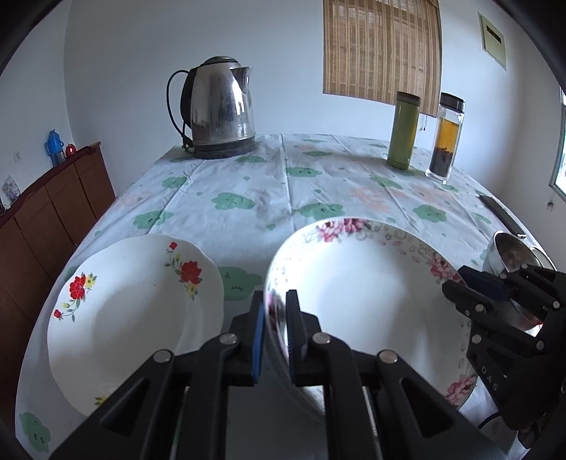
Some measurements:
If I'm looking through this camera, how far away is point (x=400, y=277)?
174 millimeters
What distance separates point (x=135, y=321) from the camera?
148 millimeters
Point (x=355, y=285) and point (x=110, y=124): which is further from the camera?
Point (x=110, y=124)
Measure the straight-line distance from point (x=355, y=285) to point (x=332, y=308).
32 millimeters
